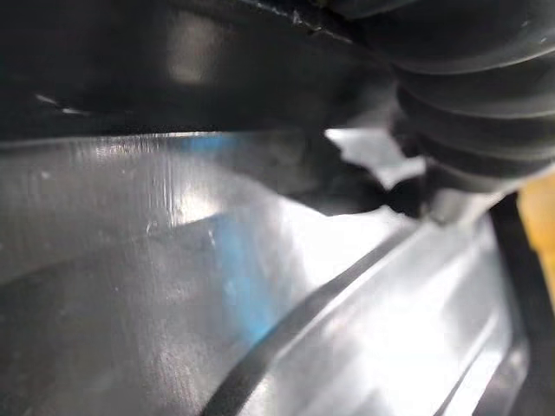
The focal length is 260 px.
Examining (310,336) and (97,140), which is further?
(310,336)

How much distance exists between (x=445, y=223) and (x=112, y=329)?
109 mm

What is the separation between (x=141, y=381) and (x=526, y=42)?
10.1 cm

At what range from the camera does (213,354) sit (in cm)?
7.5

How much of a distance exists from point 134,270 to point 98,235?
0.46 inches

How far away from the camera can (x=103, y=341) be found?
0.061 metres

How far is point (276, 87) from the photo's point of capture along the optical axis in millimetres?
65

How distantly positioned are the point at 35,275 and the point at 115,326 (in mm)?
20

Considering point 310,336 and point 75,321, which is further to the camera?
point 310,336

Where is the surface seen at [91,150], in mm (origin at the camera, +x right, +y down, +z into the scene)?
(-46, -16, 62)

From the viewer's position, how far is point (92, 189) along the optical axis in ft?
0.203

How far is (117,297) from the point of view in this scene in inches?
2.49

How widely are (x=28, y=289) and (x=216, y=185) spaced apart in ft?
0.156

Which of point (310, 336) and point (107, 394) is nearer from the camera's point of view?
point (107, 394)

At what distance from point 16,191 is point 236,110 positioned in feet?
0.169

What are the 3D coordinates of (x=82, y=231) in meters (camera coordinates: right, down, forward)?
(-0.047, 0.004, 0.060)

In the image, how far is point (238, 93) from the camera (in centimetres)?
6.3

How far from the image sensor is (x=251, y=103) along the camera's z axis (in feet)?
0.227

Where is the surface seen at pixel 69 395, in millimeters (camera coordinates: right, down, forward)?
(-48, 40, 58)

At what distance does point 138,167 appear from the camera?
0.068 metres

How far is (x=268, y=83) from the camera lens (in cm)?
6.2
